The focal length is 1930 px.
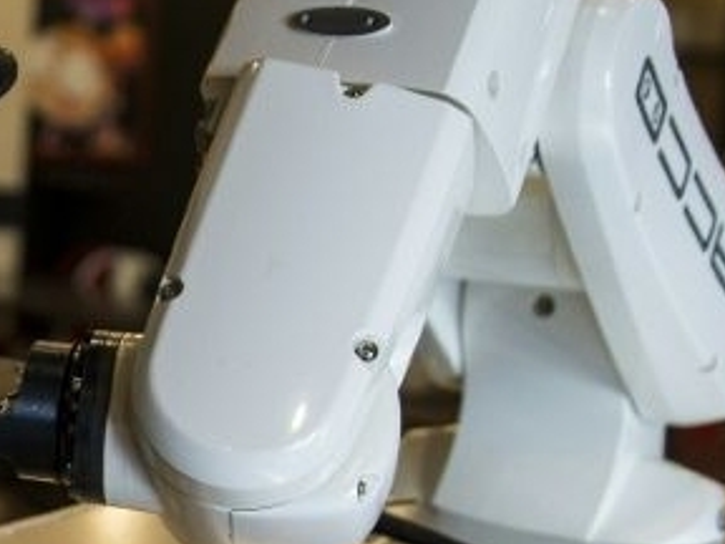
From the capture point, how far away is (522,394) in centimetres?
131

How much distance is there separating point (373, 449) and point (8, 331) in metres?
4.69

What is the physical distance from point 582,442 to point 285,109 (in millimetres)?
518

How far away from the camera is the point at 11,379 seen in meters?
0.85

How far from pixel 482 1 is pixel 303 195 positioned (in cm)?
15

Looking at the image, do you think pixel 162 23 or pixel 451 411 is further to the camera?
pixel 162 23

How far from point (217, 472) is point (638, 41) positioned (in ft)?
1.49

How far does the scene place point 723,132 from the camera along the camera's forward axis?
7.86 metres

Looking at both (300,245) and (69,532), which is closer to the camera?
(300,245)

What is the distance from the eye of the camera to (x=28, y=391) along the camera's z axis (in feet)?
2.73

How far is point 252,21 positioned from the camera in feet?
3.04

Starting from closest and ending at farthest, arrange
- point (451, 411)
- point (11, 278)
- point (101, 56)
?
point (451, 411)
point (11, 278)
point (101, 56)

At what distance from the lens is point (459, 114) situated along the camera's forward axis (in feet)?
2.87

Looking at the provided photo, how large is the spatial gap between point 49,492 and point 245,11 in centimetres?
133

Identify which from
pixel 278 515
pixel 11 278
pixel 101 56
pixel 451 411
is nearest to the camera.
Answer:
pixel 278 515

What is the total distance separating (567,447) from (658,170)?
234 mm

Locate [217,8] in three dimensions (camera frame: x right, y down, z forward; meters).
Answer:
(-0.57, -1.05, 7.69)

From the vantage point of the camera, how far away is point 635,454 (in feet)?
4.33

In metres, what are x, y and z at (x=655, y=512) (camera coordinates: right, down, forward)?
(0.19, 0.16, 1.30)

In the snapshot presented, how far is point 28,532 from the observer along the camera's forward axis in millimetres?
1330

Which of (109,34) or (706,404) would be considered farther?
(109,34)

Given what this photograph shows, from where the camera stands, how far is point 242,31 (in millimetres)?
926

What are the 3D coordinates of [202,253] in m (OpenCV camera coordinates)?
(-0.07, -0.01, 0.80)
